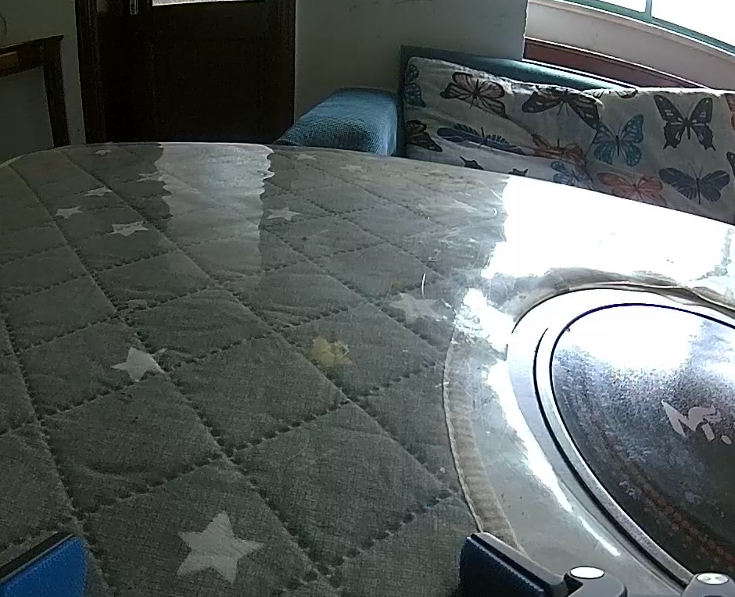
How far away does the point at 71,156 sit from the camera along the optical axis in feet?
1.57

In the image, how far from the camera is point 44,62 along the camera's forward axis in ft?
6.05

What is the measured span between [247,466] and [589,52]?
2235mm

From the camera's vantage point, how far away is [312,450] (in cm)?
17.6

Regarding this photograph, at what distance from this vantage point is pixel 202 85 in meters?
2.07

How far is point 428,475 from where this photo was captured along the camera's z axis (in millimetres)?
171

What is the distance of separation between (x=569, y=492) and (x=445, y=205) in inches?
10.29

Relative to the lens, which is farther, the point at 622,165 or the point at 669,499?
the point at 622,165

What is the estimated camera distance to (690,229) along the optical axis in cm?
45.8

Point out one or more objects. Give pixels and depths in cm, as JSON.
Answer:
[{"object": "round table", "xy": [193, 316], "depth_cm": 24.0}, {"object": "butterfly cushion", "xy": [575, 123], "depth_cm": 161.6}]

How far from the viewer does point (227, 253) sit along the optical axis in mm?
301

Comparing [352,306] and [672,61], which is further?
[672,61]

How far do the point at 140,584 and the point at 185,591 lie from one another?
1.2cm

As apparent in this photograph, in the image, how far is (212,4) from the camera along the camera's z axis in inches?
77.14

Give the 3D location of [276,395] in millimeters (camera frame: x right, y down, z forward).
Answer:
(-32, 34, 198)

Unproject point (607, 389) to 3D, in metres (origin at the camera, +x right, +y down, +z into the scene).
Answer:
(0.102, 0.034, 0.228)

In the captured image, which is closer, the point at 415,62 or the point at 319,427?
the point at 319,427

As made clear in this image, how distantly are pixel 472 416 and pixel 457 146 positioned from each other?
1.47 m
